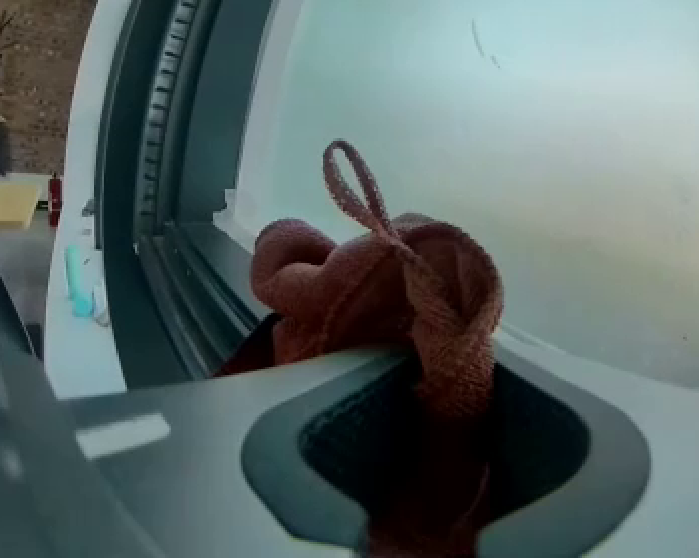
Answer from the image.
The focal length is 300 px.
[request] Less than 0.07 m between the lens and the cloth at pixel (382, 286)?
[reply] Nope
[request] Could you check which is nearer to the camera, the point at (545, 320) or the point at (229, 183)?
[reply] The point at (545, 320)
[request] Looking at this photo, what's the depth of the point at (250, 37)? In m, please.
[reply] Around 0.225 m
